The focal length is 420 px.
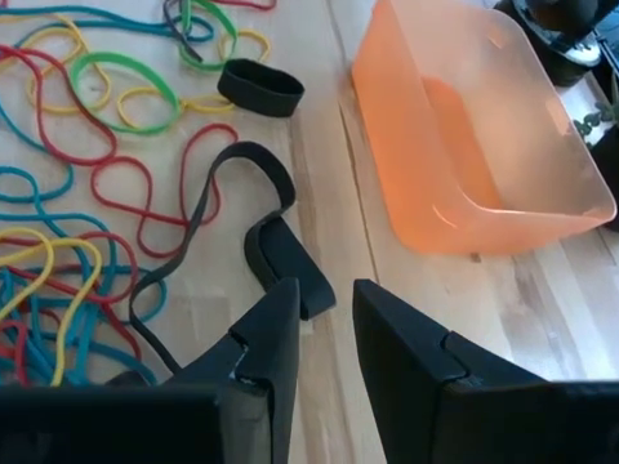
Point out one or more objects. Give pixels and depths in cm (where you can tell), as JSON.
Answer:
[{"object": "flat black band", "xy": [283, 258]}, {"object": "small black ring", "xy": [261, 88]}, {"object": "translucent orange bin", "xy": [479, 142], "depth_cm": 35.1}]

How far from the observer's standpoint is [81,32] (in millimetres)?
249

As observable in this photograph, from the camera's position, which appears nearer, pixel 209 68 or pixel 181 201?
pixel 181 201

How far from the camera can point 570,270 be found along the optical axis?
1.055ft

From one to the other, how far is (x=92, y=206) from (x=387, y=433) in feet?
0.588

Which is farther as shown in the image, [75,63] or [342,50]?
[342,50]

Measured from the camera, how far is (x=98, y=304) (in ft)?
0.586

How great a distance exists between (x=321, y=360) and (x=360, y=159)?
142 millimetres

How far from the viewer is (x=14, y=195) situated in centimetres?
19.2

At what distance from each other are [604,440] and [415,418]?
0.122 feet

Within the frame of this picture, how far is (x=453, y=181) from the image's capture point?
0.214 m

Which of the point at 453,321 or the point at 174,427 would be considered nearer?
the point at 174,427

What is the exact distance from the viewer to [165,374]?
182 millimetres

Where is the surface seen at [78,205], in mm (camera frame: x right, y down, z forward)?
(-113, -13, 201)

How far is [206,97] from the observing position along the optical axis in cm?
26.3

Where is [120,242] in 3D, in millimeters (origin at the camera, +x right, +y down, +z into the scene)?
(-89, 5, 195)

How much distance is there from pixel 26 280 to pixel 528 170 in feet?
1.044

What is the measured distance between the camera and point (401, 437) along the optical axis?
7.7 cm
